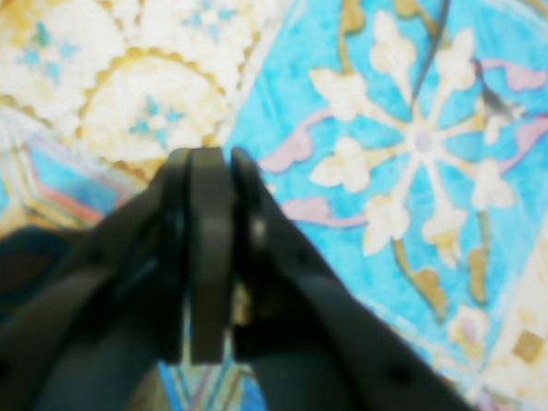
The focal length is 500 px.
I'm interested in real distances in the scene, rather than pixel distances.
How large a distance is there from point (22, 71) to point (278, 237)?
0.070 m

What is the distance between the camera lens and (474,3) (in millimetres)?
148

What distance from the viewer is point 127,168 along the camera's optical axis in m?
0.117

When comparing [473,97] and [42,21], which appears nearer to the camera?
[42,21]

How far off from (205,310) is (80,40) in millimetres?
68

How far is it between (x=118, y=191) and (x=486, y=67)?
108mm

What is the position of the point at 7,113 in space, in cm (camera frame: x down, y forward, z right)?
(-2.1, 10.7, -6.0)

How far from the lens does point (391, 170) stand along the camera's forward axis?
0.465 ft

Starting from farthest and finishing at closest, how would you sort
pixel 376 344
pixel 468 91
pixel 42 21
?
pixel 468 91
pixel 42 21
pixel 376 344

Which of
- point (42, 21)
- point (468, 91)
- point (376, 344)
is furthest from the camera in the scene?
point (468, 91)

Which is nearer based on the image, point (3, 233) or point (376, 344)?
point (376, 344)

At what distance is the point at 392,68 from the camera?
140 millimetres

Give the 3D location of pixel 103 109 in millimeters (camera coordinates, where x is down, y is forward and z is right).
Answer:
(-22, 114, -40)

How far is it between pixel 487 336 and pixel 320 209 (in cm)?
6.6

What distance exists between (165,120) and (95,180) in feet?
0.072

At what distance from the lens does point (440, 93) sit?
145mm

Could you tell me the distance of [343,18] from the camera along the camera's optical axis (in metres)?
0.134

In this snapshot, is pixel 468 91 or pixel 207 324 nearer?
pixel 207 324

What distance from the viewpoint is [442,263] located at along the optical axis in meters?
0.149

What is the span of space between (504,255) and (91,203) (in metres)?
0.118

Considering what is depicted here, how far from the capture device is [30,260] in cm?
11.2

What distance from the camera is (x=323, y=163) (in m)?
0.135

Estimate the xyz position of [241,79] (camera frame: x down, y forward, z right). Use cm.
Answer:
(-3.1, 12.5, -0.9)
